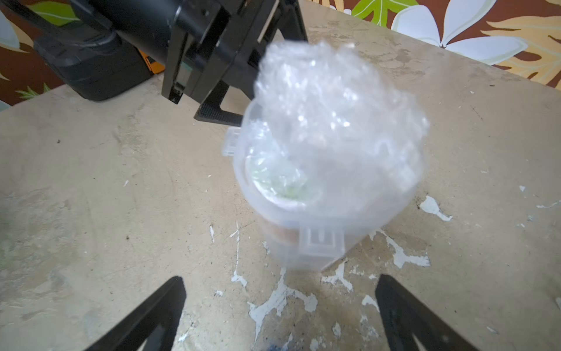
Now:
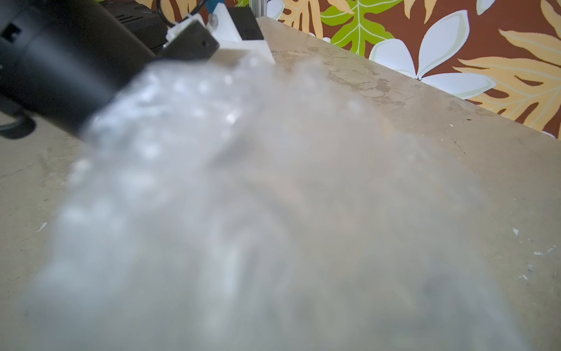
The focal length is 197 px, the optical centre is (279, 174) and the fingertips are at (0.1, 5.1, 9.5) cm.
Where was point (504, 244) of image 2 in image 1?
[508, 198]
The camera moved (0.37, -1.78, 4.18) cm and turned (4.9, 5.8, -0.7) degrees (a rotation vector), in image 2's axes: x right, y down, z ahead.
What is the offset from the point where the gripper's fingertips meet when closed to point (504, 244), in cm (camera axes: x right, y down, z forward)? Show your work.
Same point in image 1: (508, 198)
Lens distortion: small
With the camera's turn undone = (508, 198) rotated by (-4.9, -5.8, 0.7) degrees = (468, 214)
Disparity in x = 468 − 504 = -36 px
Pixels from centre = 468 − 279 = 189 px
Depth = (focal length × move right − pixels from centre × move ahead) ÷ disparity = (197 × 0.37 − 189 × 4.18) ÷ (-36) = (72.89 − 790.02) ÷ (-36) = -717.13 ÷ (-36) = 19.9 cm
Right of the camera ≈ 22.9 cm
Down from the camera ≈ 6.6 cm
Offset = (right, down, depth) − fingertips = (22.9, 6.6, 19.9) − (0.1, 5.1, 9.5) = (22.8, 1.5, 10.4) cm
Would closing now pinch that exact spot? no
